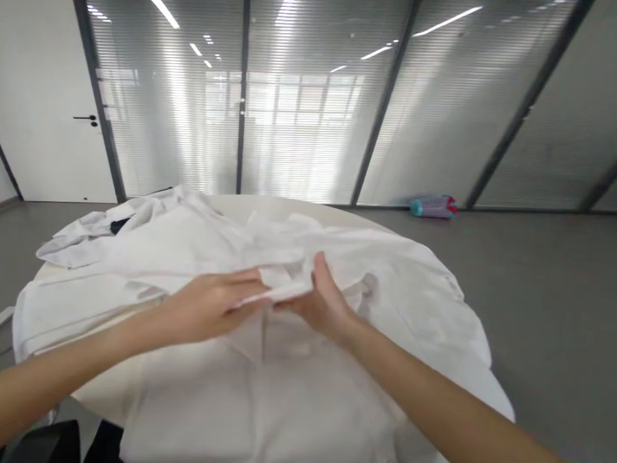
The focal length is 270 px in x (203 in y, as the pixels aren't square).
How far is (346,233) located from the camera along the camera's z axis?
2.311 feet

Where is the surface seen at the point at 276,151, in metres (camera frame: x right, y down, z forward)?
(-0.559, -1.929, 4.868)

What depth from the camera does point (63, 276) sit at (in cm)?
40.9

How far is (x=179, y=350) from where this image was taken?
0.340 meters

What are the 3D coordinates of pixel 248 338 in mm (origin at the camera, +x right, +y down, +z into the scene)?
(-79, 181, 373)

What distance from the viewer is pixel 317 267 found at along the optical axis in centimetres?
38.3

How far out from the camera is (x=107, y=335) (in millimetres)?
239

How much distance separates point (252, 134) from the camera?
4.600 metres

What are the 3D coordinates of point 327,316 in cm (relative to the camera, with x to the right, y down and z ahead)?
(1.8, 13.5, 37.5)

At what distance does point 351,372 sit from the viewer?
38.2 cm

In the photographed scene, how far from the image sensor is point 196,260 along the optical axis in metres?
0.387

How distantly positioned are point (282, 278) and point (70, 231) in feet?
1.793

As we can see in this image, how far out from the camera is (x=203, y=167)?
5086 mm
